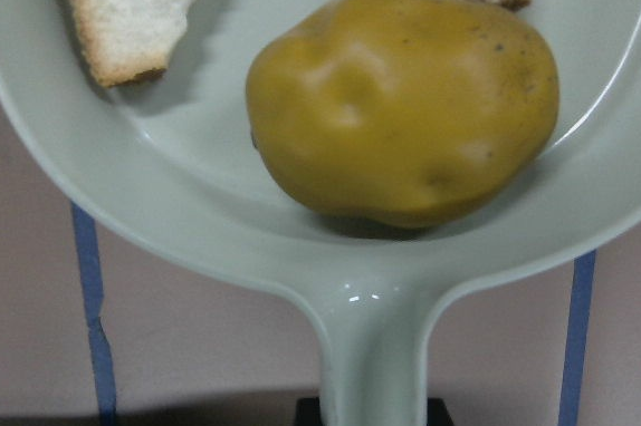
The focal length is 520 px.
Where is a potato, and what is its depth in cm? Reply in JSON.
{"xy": [403, 105], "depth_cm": 13.1}
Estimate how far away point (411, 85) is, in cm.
13.0
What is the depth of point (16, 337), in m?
0.258
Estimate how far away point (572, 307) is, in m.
0.257
